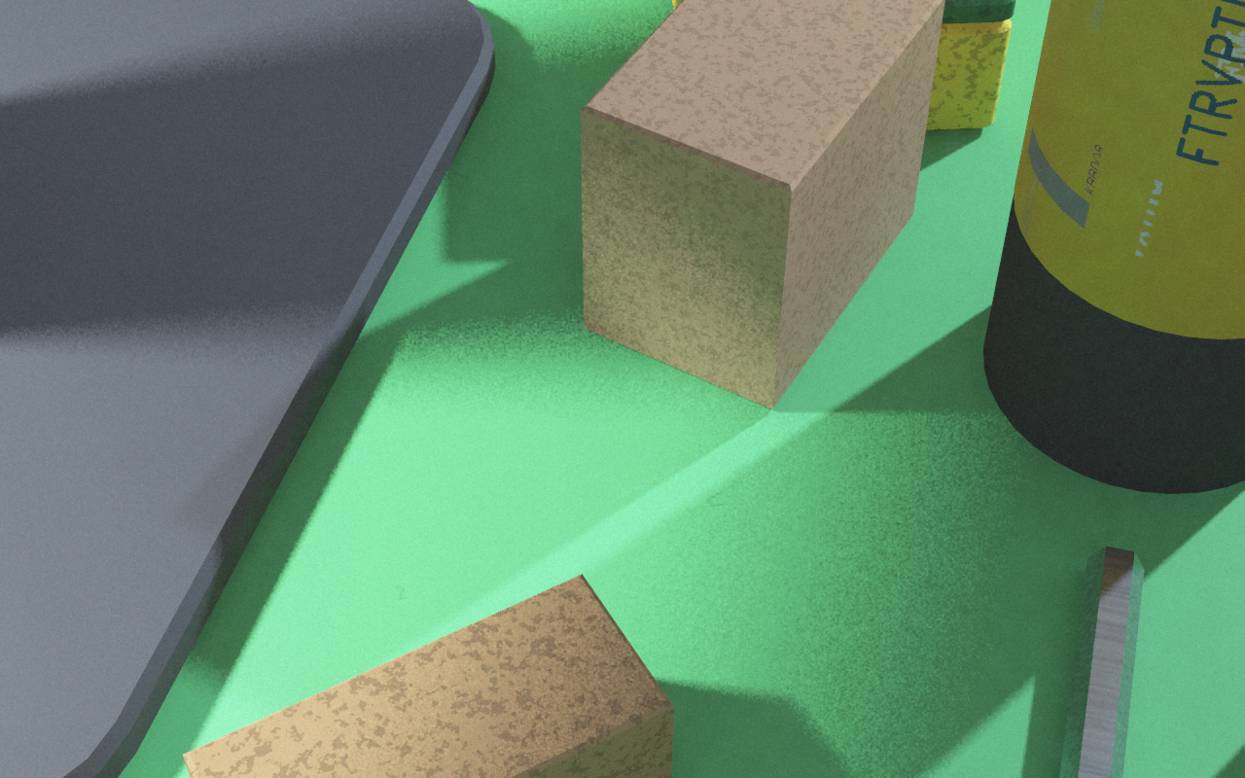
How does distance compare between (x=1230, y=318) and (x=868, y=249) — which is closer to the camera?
(x=1230, y=318)

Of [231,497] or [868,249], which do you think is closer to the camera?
[231,497]

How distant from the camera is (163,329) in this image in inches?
14.61

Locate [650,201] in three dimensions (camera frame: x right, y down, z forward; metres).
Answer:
(0.005, -0.032, 0.350)

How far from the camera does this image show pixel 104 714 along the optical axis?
31.6cm

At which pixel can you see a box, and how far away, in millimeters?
(752, 179), 333 millimeters

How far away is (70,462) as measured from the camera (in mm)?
350

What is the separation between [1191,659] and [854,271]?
0.317 feet

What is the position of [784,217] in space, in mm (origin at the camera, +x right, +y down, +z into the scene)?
(27, -28, 335)

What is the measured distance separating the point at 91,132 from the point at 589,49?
108 mm

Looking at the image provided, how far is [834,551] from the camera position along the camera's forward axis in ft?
1.147

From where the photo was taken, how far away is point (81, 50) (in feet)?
1.395

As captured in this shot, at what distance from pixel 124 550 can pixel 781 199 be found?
124 mm

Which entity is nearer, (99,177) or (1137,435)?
(1137,435)

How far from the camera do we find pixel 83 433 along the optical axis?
13.94 inches

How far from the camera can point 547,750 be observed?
11.49 inches

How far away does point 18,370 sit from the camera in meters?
0.364

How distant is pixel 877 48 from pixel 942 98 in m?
0.064
